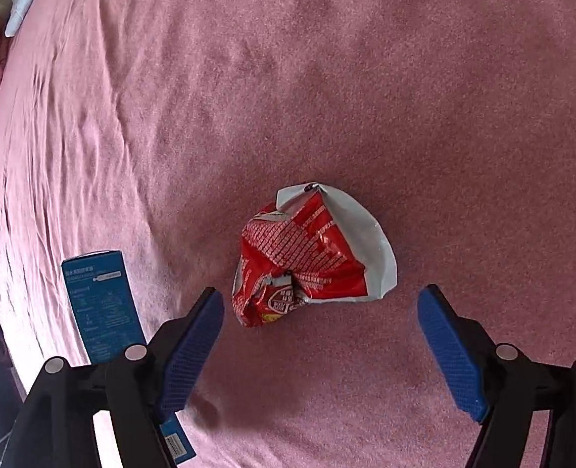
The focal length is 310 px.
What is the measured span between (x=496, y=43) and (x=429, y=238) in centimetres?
10.6

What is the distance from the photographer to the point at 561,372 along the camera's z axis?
0.059m

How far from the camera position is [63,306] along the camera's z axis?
0.359m

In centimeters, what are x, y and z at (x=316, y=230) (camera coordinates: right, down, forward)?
(1.2, -0.1, 13.5)

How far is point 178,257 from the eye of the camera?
210 millimetres

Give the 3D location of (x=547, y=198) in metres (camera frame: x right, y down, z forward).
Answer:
(0.117, -0.014, 0.104)

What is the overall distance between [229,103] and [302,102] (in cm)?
5.2

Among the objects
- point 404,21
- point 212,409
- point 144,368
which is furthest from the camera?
point 212,409

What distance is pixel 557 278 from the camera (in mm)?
103

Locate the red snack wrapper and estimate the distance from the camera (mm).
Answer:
(307, 264), 138 mm

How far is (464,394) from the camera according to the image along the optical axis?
2.68 inches

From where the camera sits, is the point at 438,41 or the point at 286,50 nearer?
the point at 438,41

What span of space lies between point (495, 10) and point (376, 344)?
0.189m

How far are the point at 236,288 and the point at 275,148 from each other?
0.081m

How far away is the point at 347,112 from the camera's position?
0.473 ft

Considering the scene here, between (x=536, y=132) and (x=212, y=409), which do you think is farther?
(x=212, y=409)

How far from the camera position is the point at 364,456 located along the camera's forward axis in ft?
0.521

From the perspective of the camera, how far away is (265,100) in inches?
6.52
